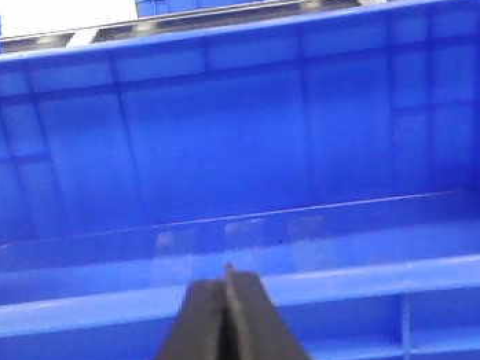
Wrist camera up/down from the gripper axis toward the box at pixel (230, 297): up
